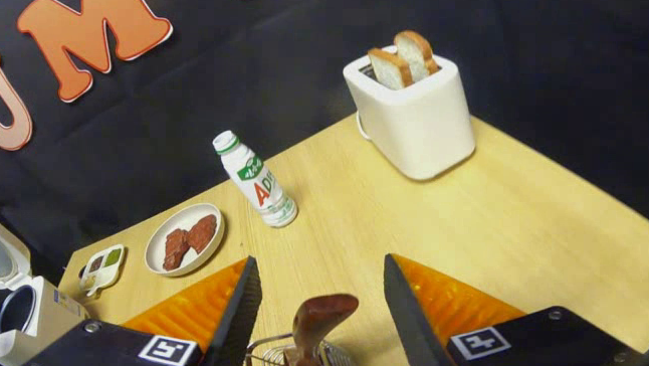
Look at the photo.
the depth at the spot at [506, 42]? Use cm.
Around 69.7 centimetres.

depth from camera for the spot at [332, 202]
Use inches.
20.8 inches or so.

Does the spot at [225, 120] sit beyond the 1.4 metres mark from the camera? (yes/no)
no

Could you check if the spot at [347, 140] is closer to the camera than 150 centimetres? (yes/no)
yes

